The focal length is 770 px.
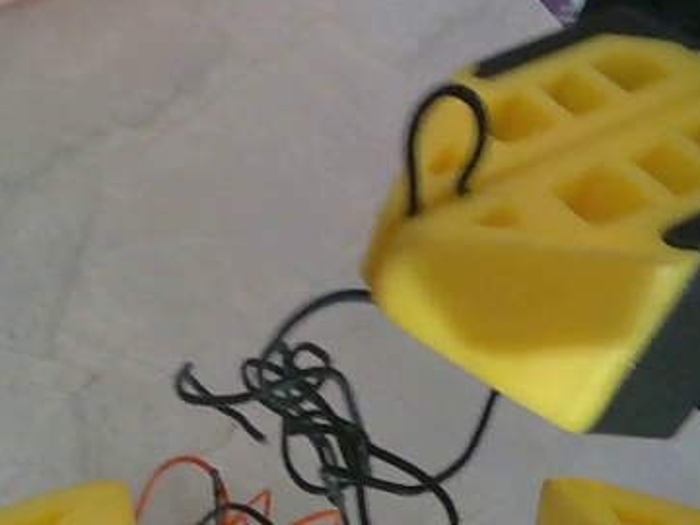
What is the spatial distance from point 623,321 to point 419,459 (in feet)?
0.764

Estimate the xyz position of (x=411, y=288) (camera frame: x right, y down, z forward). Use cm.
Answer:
(0.8, 0.3, 10.4)

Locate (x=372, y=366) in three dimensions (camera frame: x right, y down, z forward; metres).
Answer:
(0.009, 0.044, 0.332)

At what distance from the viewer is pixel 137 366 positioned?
0.275 m

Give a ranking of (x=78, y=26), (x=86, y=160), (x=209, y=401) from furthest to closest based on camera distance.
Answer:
(x=78, y=26)
(x=86, y=160)
(x=209, y=401)

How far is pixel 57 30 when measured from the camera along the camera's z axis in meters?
0.330

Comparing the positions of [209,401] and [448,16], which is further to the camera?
[448,16]

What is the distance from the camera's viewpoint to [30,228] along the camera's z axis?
279 millimetres

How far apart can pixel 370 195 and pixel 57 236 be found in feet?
0.520

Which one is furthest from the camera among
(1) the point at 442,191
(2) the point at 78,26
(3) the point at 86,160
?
(2) the point at 78,26

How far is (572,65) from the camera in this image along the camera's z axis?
123 millimetres

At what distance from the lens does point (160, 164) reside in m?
0.325

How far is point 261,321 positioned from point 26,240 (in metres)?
0.096

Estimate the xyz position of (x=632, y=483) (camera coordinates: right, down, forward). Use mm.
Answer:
(138, 108, 381)

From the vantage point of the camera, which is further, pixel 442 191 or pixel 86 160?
pixel 86 160

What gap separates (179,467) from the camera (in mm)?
265

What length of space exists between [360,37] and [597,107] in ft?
1.142

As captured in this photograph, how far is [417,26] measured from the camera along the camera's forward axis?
0.487 meters

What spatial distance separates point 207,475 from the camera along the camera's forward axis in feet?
0.884

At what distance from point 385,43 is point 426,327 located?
1.242ft

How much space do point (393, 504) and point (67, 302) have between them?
147mm

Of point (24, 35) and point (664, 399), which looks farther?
point (24, 35)

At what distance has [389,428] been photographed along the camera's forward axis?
0.320 metres
